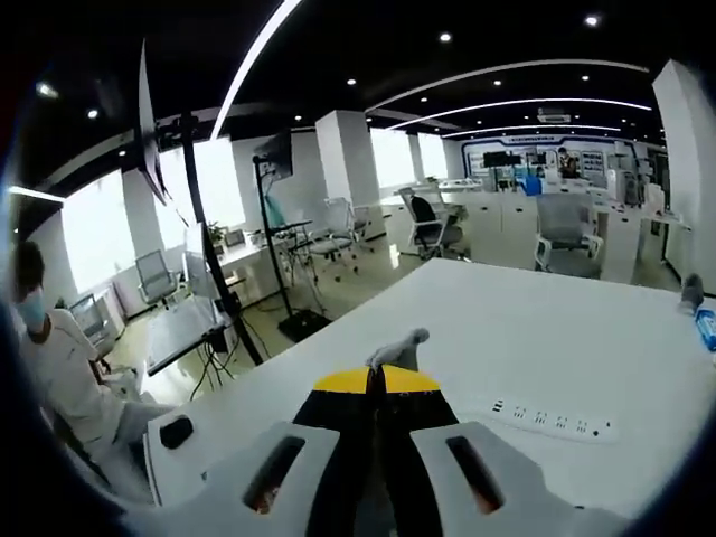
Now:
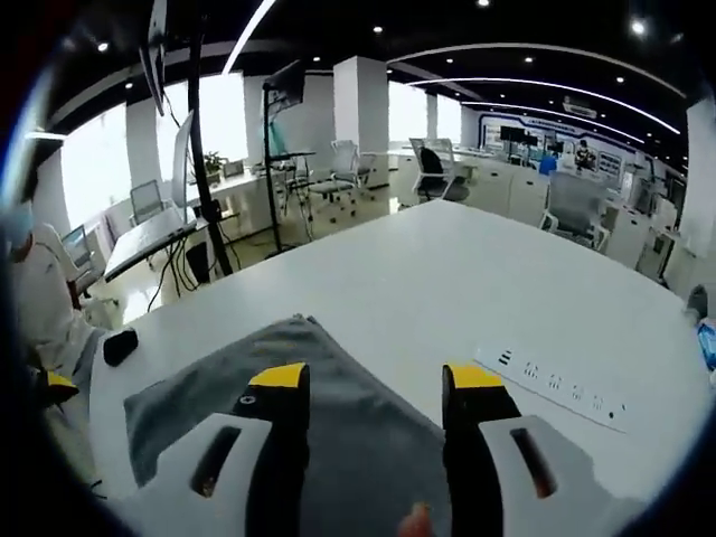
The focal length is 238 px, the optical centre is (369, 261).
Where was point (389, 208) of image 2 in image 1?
[390, 256]
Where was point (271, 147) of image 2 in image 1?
[269, 219]
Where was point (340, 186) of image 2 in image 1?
[339, 244]
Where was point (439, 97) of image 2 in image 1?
[420, 136]
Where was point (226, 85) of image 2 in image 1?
[216, 150]
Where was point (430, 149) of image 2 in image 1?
[419, 196]
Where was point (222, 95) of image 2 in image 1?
[213, 162]
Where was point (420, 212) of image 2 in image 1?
[419, 275]
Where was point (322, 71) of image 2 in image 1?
[305, 127]
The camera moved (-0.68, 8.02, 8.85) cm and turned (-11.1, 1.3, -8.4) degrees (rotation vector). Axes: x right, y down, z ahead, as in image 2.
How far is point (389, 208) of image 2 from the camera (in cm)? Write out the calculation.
In image 1: (390, 256)
Lens distortion: small
Corrected for the turn = (390, 256) rotated by (11.1, -1.3, 8.4) degrees = (389, 212)
Disparity in y = 212 - 208 = 4 px, too small to triangulate
Depth by eye: about 328.8 cm
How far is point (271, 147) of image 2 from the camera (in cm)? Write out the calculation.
In image 1: (269, 219)
Lens distortion: too large to triangulate
Depth by eye: about 141.9 cm
